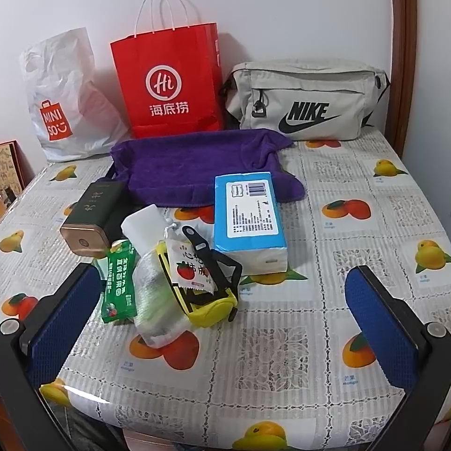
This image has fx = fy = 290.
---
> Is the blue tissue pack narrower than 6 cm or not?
no
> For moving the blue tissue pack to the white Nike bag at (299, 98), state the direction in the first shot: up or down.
up
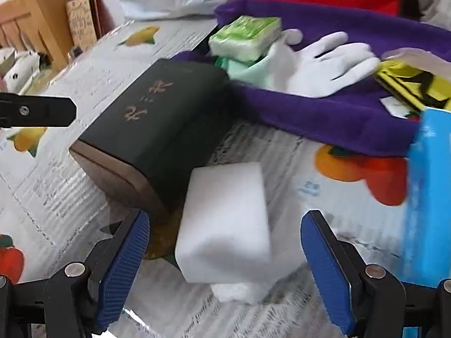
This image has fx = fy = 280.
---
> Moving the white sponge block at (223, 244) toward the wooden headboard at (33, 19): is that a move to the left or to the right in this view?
left
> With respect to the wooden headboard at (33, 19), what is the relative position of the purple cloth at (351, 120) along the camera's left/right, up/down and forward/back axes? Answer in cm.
right: 79.1 / down: 42.3 / back: 58.9
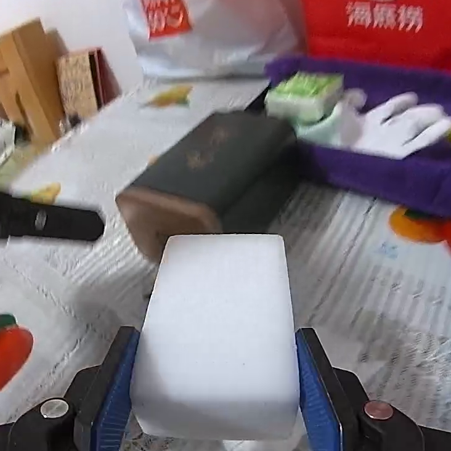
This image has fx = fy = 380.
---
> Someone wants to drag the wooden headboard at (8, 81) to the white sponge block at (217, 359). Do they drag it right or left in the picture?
right
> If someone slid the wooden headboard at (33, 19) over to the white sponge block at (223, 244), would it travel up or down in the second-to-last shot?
down
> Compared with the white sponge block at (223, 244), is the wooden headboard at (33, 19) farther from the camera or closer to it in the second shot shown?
farther
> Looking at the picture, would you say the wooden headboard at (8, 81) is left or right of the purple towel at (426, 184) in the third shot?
left
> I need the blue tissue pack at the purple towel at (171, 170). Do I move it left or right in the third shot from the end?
left
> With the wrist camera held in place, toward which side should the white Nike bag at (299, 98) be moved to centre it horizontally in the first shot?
left
